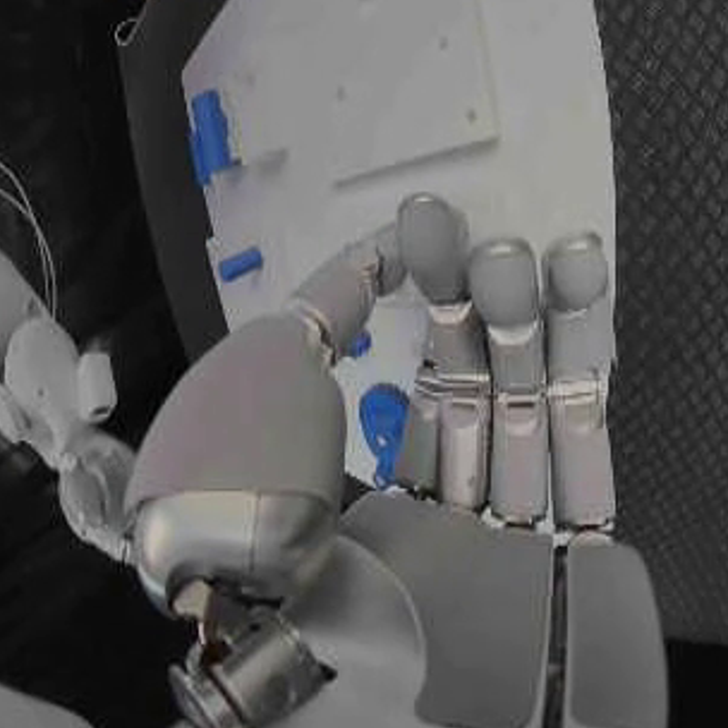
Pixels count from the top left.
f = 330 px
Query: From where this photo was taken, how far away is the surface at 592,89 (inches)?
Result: 3.6
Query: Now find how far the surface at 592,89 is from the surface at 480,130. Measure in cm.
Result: 5.1
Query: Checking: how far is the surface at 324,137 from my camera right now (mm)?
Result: 178
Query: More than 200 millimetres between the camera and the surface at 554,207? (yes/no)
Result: no
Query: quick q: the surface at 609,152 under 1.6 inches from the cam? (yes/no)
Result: no
